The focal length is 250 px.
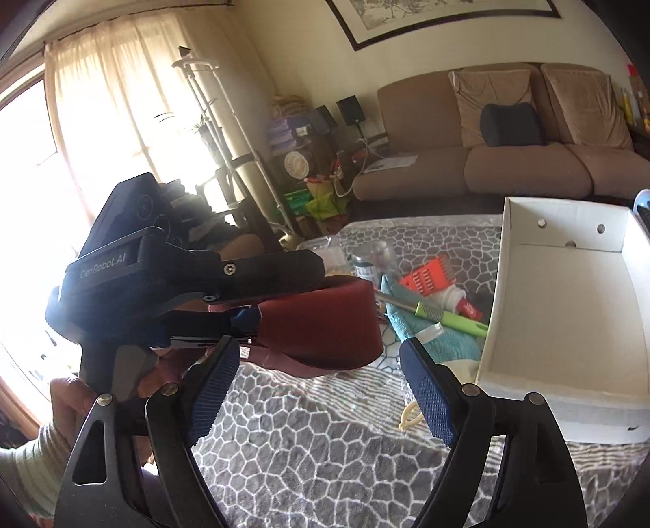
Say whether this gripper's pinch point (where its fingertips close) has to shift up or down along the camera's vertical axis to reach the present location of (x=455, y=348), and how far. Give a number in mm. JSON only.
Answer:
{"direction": "down", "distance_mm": 57}

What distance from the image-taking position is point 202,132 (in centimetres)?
122.6

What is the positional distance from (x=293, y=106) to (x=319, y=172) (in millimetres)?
662

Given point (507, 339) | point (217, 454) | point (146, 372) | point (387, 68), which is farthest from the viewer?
point (387, 68)

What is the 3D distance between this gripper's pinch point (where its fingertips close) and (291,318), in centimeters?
1.9

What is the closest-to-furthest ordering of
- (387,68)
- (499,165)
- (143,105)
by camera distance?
(499,165) < (143,105) < (387,68)

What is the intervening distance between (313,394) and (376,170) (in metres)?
1.162

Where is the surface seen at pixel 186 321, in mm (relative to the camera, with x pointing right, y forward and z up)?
(-84, 140, -32)

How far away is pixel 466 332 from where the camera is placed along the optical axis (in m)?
0.285

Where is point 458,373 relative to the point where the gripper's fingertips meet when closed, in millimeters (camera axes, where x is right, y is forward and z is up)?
(153, 100, -78)

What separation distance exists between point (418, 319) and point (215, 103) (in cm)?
191.6

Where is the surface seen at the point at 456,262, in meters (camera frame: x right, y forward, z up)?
(0.273, 0.447, 0.014)

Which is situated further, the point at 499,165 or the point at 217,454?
the point at 499,165

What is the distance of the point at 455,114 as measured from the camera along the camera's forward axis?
1.077m

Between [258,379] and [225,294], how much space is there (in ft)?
1.231

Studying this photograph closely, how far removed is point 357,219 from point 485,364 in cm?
127.8

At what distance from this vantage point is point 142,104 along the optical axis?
107.8cm

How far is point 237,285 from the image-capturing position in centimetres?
8.5

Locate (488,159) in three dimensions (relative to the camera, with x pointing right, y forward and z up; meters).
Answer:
(0.750, 0.840, 0.490)

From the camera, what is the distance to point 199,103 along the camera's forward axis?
1.018 metres

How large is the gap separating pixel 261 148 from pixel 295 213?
0.646m

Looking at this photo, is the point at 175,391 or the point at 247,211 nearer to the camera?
the point at 175,391

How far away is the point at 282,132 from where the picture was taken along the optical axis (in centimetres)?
176.7

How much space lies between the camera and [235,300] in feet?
0.288

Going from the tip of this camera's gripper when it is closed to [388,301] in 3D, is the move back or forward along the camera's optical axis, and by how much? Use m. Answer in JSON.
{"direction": "forward", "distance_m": 0.197}

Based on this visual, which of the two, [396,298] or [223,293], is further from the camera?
[396,298]

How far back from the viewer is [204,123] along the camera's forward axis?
120.6 centimetres
